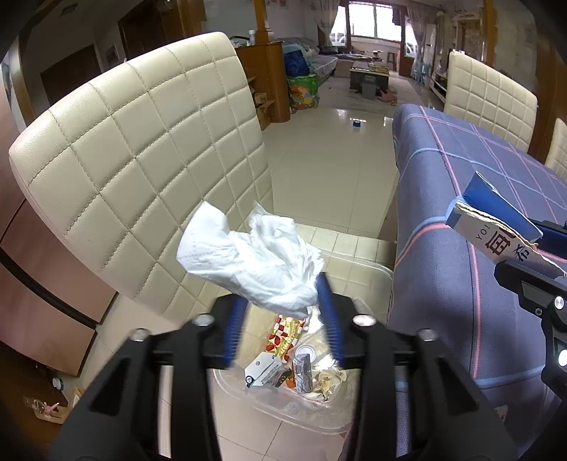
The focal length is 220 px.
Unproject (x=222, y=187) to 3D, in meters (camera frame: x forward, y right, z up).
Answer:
(0.374, -0.107, 0.073)

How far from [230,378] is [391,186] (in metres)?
1.463

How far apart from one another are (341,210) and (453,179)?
3.393 feet

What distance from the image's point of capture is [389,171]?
145.7cm

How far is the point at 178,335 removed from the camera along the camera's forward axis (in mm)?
67

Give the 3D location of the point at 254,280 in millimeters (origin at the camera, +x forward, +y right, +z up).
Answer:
(92, -12, -22)

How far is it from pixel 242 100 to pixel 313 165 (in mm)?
1284

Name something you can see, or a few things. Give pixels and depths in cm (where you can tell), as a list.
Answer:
- cream quilted chair (141, 170): 22.4 cm
- clear plastic bin (368, 269)
- blue plaid cloth (437, 272): 16.8 cm
- crumpled white tissue (255, 262): 9.6 cm

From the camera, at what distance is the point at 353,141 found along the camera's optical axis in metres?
1.756

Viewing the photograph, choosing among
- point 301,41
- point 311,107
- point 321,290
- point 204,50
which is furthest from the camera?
point 301,41

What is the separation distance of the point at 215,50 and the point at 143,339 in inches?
15.53

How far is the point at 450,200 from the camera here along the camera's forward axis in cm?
21.2

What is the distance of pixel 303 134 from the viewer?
189.2 cm

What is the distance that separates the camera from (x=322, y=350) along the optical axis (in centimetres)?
37.4

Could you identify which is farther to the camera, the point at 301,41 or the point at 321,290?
the point at 301,41

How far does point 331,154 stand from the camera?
1639 millimetres

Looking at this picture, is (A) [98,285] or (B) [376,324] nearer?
(B) [376,324]

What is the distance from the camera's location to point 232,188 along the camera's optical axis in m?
0.402
